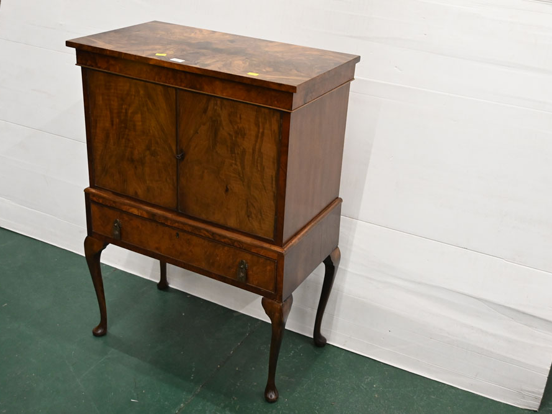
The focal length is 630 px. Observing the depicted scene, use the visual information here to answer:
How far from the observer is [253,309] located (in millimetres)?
2925

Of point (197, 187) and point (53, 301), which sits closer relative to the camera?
point (197, 187)

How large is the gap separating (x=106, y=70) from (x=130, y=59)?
13 centimetres

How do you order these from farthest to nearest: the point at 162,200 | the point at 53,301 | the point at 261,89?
the point at 53,301, the point at 162,200, the point at 261,89

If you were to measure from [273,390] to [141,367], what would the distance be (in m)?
0.57

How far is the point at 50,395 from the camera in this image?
239 cm

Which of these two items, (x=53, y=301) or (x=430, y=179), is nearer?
(x=430, y=179)

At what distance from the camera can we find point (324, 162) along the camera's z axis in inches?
86.9

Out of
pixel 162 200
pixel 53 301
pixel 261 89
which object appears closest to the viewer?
pixel 261 89

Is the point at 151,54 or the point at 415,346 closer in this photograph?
the point at 151,54

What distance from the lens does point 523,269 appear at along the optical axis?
2.35 m

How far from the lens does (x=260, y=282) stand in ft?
7.08

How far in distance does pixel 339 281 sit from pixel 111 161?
1069 millimetres

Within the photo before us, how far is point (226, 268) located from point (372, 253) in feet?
2.23

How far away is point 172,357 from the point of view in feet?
8.68

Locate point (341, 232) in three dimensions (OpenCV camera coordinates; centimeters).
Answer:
(27, 11, 262)

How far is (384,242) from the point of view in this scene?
255cm

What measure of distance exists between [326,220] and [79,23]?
5.14 ft

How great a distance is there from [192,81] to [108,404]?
4.12 feet

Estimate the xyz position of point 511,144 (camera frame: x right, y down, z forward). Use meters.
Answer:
(0.84, -0.22, 2.23)

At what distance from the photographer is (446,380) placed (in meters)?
2.59

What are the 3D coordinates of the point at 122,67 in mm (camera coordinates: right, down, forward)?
(-509, -460, 2093)

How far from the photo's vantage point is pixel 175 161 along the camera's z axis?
2148mm
